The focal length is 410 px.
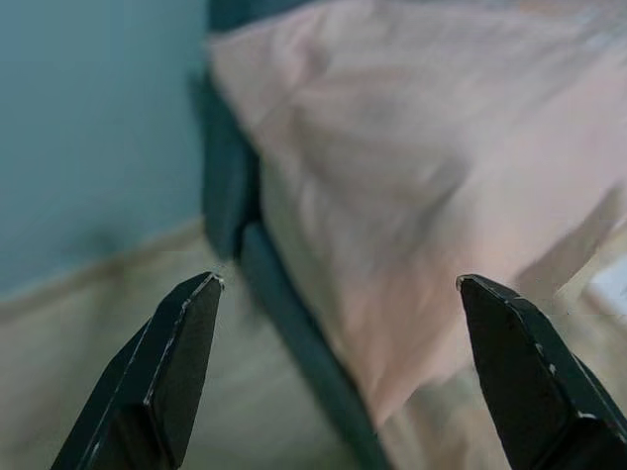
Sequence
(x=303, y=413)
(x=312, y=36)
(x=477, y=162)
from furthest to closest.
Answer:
(x=303, y=413)
(x=312, y=36)
(x=477, y=162)

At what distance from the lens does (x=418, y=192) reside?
324 millimetres

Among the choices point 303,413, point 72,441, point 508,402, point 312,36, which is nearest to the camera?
point 72,441

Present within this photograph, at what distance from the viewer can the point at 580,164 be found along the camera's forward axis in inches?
12.92

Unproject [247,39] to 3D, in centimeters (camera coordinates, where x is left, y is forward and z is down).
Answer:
(6.3, 38.3, -18.7)

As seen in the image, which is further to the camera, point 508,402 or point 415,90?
point 415,90

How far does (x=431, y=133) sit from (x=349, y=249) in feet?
0.431

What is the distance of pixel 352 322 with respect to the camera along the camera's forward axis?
0.381 metres

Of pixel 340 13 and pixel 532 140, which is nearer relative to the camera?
pixel 532 140

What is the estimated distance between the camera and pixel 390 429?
17.75 inches

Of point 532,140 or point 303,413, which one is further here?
point 303,413

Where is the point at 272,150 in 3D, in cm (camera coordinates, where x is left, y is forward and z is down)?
(4.4, 43.5, -9.1)

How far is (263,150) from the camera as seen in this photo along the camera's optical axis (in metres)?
0.444

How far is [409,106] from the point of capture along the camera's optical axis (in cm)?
33.3

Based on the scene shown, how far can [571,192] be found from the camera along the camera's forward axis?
1.053ft

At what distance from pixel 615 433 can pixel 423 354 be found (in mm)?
262

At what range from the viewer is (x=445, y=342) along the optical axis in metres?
0.303

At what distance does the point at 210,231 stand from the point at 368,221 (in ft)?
1.715

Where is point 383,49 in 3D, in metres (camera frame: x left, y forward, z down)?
(-0.063, 0.360, -0.166)

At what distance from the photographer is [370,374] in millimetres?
349

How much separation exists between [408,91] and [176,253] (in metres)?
0.664

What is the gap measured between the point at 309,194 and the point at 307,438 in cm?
59.0

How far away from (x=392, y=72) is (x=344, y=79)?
0.044 m
